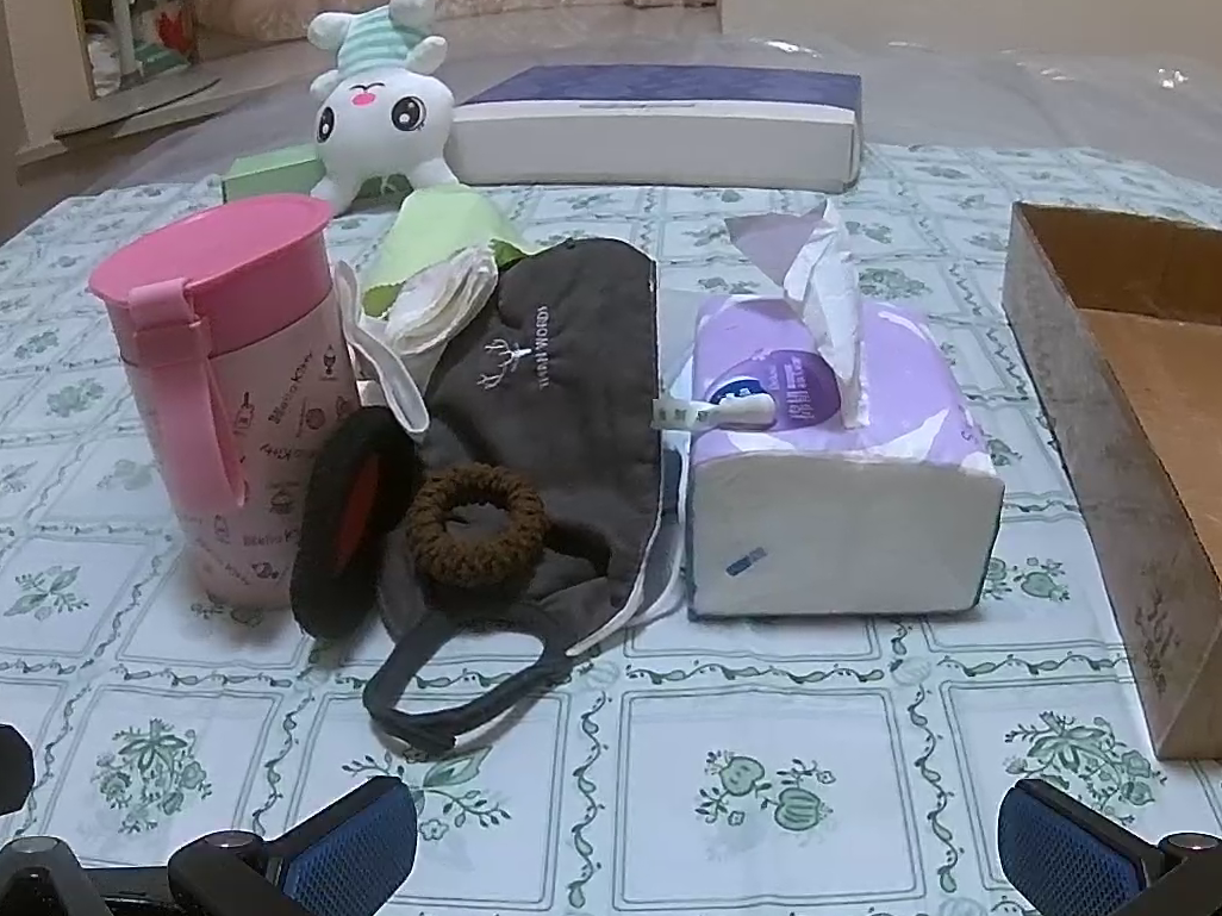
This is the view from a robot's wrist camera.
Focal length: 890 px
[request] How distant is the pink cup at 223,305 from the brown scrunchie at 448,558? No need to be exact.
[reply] approximately 4in
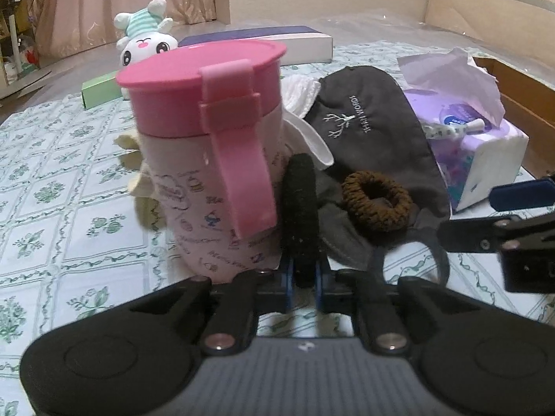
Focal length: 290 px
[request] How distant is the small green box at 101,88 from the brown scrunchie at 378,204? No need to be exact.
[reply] approximately 23in
